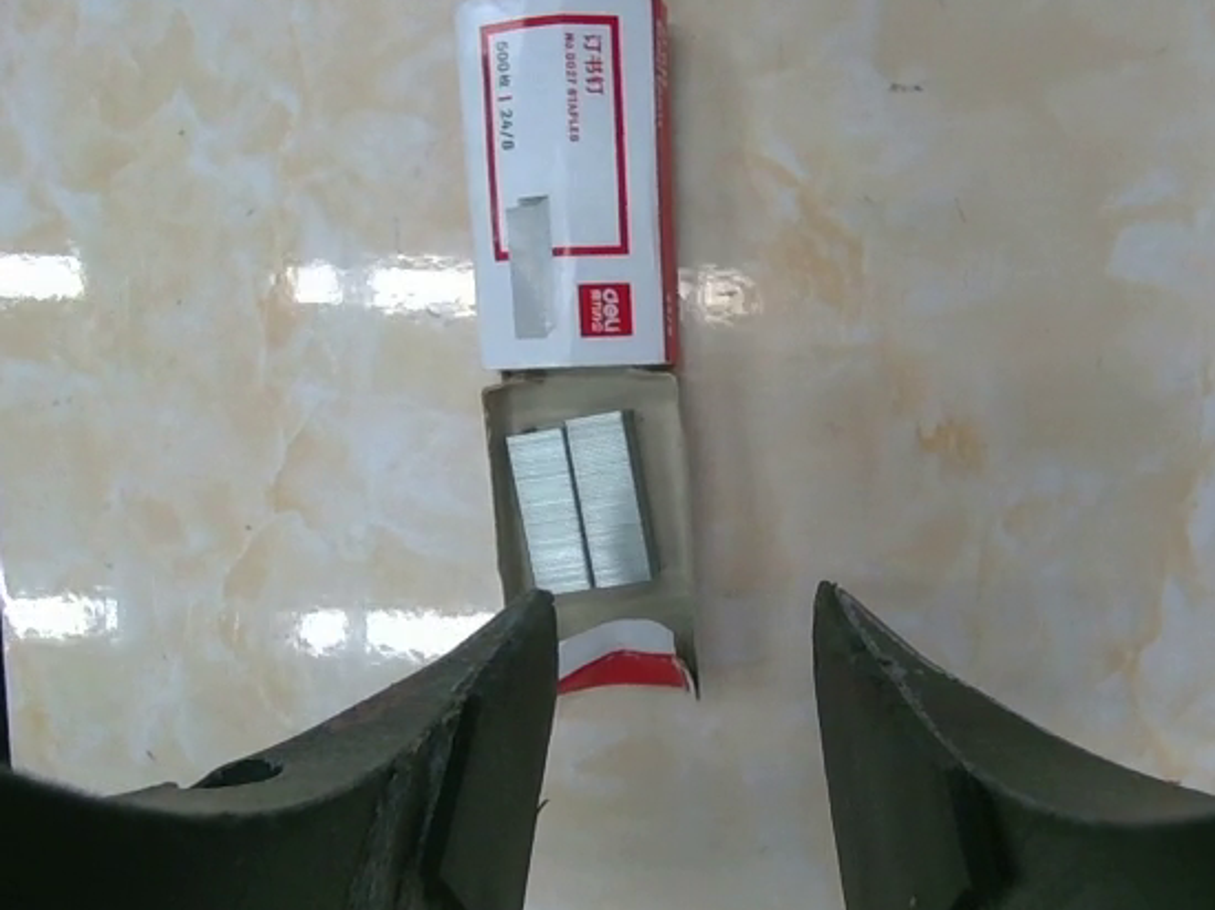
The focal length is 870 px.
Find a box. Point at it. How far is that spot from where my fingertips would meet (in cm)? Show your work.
Where the fingertips would meet: at (685, 613), depth ≈ 14.9 cm
Box: at (562, 62), depth ≈ 15.7 cm
Ahead = object depth − fingertip depth = 15.7 − 14.9 = 0.8 cm
Right of the fingertips ≈ -2.3 cm
Down from the fingertips ≈ -9.9 cm
Total distance = √(ahead² + right² + down²) = √(0.8² + (-2.3)² + (-9.9)²) = 10.2 cm
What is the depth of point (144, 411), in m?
0.18
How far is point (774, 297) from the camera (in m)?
0.18
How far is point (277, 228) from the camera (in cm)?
18.0
